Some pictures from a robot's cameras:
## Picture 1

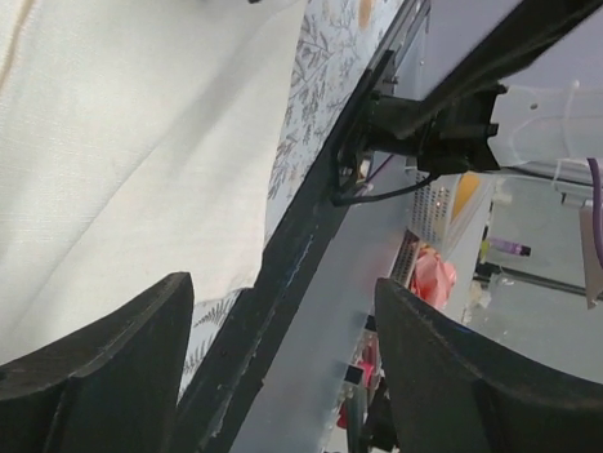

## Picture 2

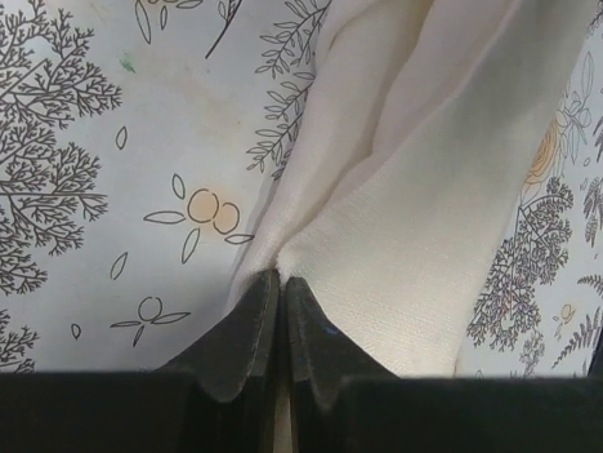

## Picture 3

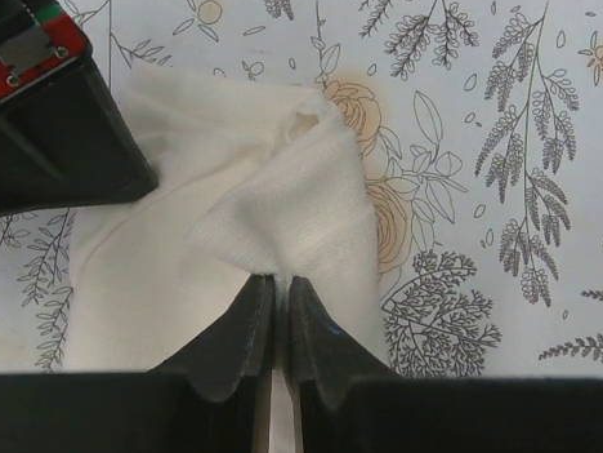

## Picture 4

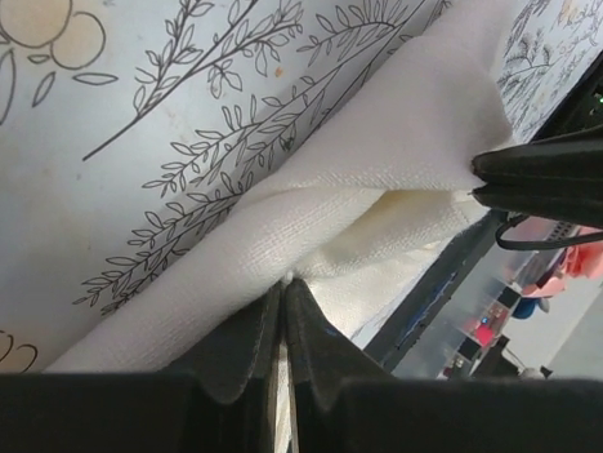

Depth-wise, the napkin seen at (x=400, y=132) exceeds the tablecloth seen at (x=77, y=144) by 38 mm.
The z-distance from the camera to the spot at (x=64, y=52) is 71 mm.
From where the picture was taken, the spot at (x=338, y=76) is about 128 mm away.
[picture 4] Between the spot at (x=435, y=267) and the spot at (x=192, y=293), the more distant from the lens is the spot at (x=435, y=267).
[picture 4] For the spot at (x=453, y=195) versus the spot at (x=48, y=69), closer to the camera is the spot at (x=48, y=69).
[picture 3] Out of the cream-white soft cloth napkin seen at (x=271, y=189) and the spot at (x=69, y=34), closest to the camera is the spot at (x=69, y=34).
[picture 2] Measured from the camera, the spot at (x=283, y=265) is 144 mm away.
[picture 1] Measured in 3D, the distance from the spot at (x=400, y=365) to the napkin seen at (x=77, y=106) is 149 mm.
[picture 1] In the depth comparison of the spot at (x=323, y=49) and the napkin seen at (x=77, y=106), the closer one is the napkin seen at (x=77, y=106).
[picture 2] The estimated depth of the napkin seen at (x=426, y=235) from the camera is 164 mm.
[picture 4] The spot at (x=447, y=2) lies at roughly 150 mm from the camera.
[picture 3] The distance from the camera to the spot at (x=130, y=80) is 182 mm.
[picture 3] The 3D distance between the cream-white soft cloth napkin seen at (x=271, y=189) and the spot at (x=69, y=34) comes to 78 mm.
